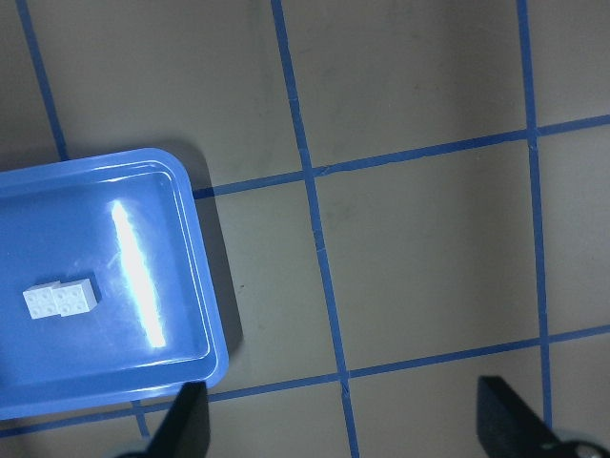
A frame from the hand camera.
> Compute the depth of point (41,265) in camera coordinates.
0.483 m
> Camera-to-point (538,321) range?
0.512 m
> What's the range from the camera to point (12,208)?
0.468 m
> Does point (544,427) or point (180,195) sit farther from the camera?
point (180,195)
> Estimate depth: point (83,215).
0.471 m
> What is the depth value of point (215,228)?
0.478 m
